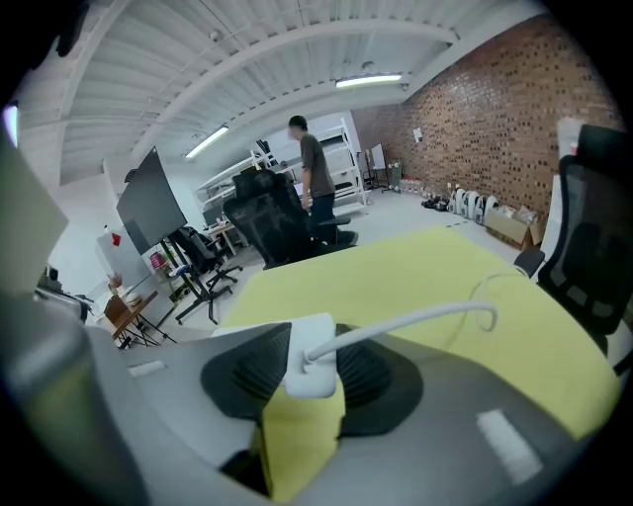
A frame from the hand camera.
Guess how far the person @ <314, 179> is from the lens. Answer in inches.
Close to 49 in.

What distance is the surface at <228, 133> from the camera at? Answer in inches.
Around 102 in.

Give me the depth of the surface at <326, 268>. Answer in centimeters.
About 36 cm.

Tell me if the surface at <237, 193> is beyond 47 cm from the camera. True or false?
true

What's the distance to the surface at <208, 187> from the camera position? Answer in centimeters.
328 cm or so.

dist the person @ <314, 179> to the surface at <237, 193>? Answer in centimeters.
~72 cm

